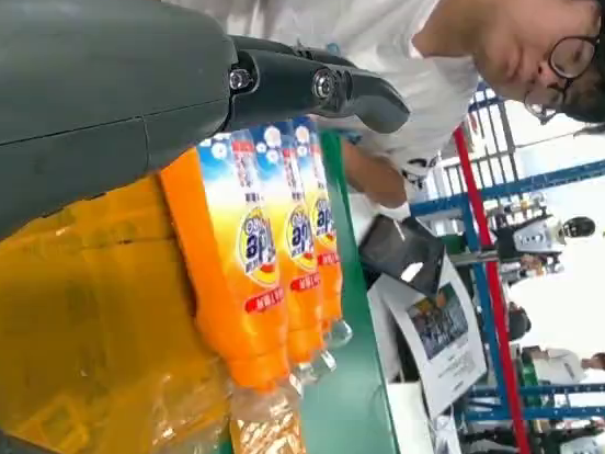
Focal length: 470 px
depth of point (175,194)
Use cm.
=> 34.3 cm, roughly.
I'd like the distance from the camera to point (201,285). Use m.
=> It's roughly 0.350 m from the lens.
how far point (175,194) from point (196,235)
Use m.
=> It comes to 0.034 m.
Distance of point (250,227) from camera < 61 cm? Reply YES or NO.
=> YES
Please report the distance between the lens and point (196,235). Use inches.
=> It's 13.5 in away.
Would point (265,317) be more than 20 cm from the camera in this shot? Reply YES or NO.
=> YES
